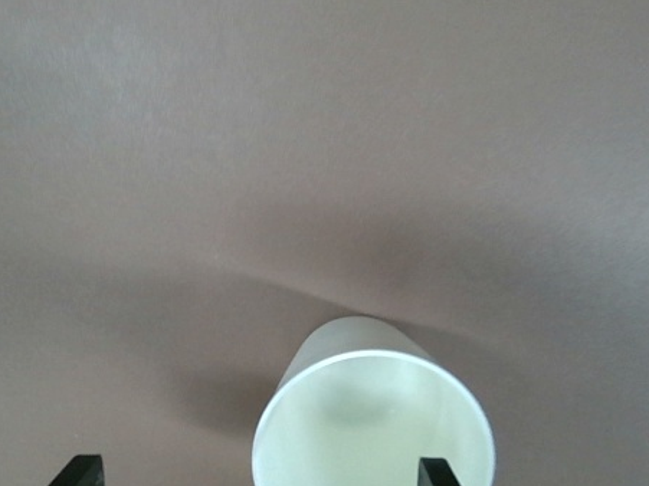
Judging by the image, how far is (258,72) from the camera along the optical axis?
0.238m

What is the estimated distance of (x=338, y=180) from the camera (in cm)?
24.6

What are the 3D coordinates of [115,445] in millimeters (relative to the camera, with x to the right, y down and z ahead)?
(-101, 98, 258)

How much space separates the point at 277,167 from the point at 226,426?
124mm

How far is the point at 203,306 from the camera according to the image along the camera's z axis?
0.251 m

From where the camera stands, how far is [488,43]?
24.1cm

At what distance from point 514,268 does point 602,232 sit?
0.041 meters

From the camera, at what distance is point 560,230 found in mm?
252

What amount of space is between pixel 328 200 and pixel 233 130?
0.051m

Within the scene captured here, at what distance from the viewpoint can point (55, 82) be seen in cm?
23.6

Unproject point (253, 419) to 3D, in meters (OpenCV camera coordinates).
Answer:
(-0.034, 0.084, 0.259)

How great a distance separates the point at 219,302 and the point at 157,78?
0.100m

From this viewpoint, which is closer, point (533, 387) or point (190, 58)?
point (190, 58)

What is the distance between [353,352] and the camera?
17.2cm

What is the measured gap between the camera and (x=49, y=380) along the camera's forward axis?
0.253 metres

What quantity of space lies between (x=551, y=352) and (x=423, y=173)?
10.3cm

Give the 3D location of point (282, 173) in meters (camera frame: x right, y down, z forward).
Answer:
(-0.018, -0.030, 0.244)

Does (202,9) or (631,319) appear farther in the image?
(631,319)

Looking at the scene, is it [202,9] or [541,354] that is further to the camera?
[541,354]

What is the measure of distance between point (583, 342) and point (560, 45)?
131mm

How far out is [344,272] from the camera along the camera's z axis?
0.823 feet
